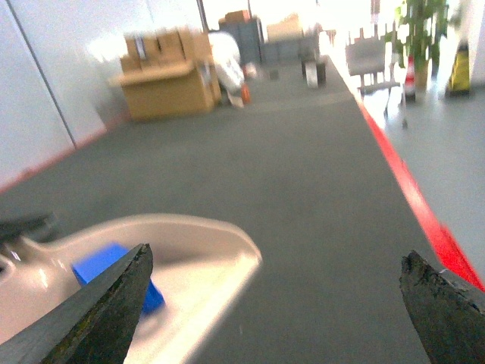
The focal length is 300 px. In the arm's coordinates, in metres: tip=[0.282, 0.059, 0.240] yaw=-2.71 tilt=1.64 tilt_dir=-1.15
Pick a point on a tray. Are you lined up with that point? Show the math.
Tray: at (189, 235)
Where the gripper would land if lowered vertically: below the image
Error right in the image ≈ -0.082 m
Error up in the image ≈ 0.156 m
Image right, in the arm's axes = (cos(yaw), sin(yaw)) = (cos(-2.71), sin(-2.71)) = (-0.908, -0.418)
Image up, in the arm's axes = (-sin(yaw), cos(yaw)) = (0.418, -0.908)
Move = error right × image right + error up × image up = -0.082 × (-0.908, -0.418) + 0.156 × (0.418, -0.908) = (0.140, -0.107) m
Goal = tip + move = (0.282, 0.059) + (0.140, -0.107) = (0.422, -0.048) m
Length of the move = √(0.140² + (-0.107)²) = 0.176 m
Lined up (within 0.02 m)? 0.176 ≥ 0.02, so no
